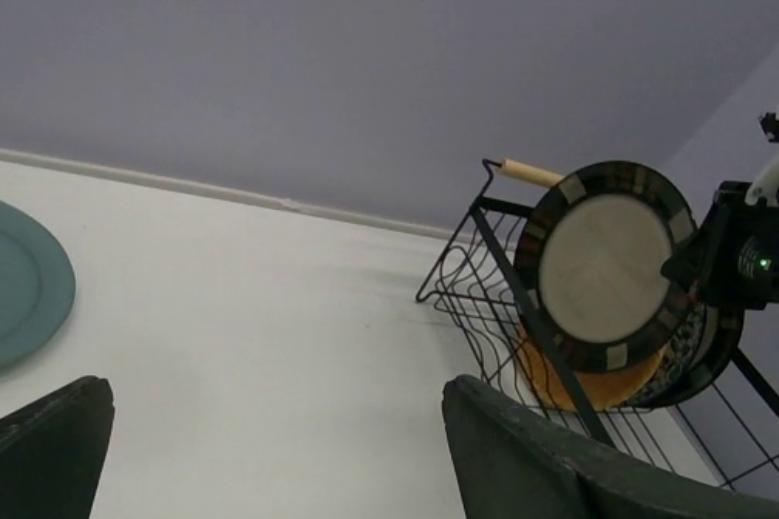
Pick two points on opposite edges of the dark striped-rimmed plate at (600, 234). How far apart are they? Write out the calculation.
True size ≈ 20.2 cm
Edge pixels: (566, 176), (661, 346)
Size in pixels = √((661 − 566)² + (346 − 176)²) = 195 px
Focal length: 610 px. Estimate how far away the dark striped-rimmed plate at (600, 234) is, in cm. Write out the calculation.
Distance from the camera = focal length × true size / size in pixels = 610 × 20.2 / 195 = 63.2 cm
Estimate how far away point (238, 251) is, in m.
0.694
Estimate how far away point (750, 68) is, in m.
0.837
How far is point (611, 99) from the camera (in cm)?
82.8
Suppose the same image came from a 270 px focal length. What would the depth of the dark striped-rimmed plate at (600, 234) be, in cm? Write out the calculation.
Distance from the camera = focal length × true size / size in pixels = 270 × 20.2 / 195 = 28.0 cm
